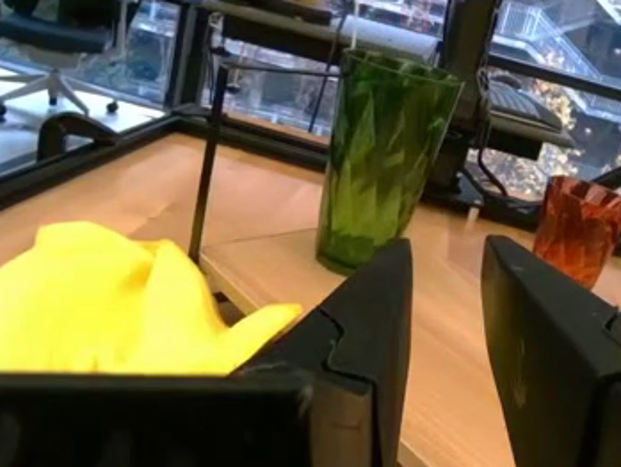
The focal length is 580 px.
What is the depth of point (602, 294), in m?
0.592
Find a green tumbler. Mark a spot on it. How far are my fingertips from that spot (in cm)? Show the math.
Where the fingertips would meet: pixel (444, 260), depth ≈ 11.0 cm
Green tumbler: pixel (395, 91), depth ≈ 39.7 cm
Ahead = object depth - fingertip depth = 39.7 - 11.0 = 28.7 cm
Right of the fingertips ≈ -0.7 cm
Down from the fingertips ≈ -6.5 cm
Total distance = √(ahead² + right² + down²) = √(28.7² + (-0.7)² + (-6.5)²) = 29.4 cm
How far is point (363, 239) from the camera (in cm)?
43.3
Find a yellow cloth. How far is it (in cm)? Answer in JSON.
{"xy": [98, 303], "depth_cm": 33.1}
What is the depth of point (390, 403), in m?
0.070
